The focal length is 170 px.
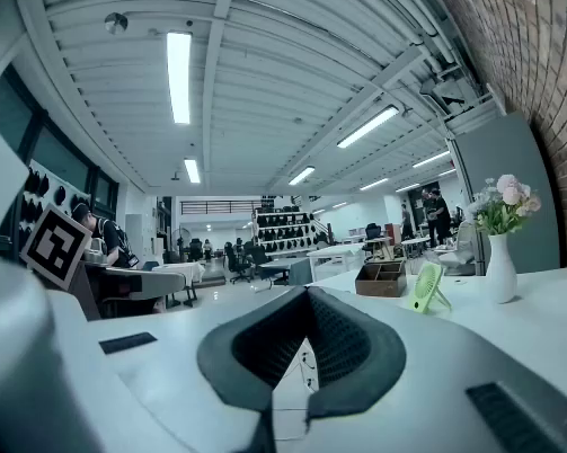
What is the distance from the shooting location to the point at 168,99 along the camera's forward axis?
172.1 cm

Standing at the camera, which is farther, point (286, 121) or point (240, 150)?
point (240, 150)

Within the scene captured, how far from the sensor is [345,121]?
224.5 cm

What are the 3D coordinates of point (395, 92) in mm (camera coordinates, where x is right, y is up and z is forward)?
(1606, 1951, 1727)

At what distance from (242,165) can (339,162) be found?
2578 millimetres

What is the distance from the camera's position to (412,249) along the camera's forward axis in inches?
142.88

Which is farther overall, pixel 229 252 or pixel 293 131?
pixel 229 252

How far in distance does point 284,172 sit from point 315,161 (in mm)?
860

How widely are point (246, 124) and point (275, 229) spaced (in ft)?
11.129

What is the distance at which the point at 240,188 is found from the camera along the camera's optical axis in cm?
520.6

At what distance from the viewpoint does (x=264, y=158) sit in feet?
12.457

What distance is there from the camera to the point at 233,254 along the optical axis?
4.897m

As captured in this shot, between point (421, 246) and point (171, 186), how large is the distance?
730.0 cm

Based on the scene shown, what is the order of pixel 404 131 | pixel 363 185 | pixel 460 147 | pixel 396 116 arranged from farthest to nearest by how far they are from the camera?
pixel 363 185 → pixel 404 131 → pixel 396 116 → pixel 460 147

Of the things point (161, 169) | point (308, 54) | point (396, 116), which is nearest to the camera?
point (308, 54)

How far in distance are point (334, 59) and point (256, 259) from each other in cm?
331.6

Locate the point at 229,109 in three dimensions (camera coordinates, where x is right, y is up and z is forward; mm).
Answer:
(-836, 1655, 2126)

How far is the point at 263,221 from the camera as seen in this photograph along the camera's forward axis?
526.9 centimetres

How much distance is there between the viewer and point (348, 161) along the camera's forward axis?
4.241m

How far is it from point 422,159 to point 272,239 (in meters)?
5.074

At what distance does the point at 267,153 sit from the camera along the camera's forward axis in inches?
141.02

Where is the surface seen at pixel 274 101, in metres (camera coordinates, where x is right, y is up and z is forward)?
(-0.173, 1.730, 2.038)

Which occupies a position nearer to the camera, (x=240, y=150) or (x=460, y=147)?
(x=460, y=147)
